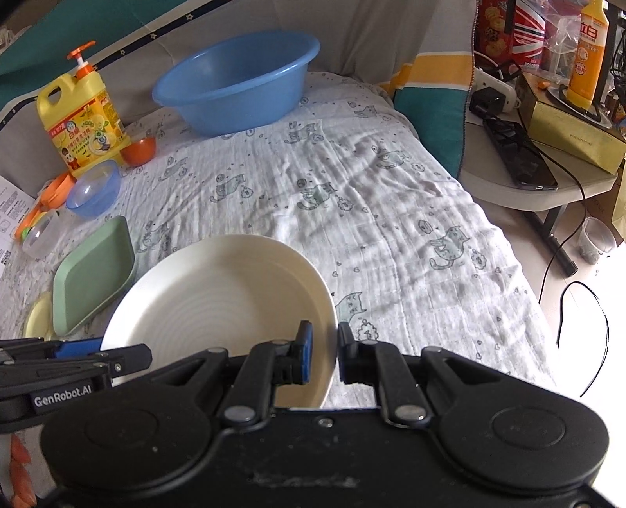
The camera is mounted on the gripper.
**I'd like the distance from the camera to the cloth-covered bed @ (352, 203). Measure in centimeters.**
27.3

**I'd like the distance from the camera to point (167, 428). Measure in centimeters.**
4.5

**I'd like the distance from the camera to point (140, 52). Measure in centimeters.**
40.3

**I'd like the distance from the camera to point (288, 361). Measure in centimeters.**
9.8

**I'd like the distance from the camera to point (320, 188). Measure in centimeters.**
29.2

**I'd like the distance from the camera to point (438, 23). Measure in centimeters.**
30.3

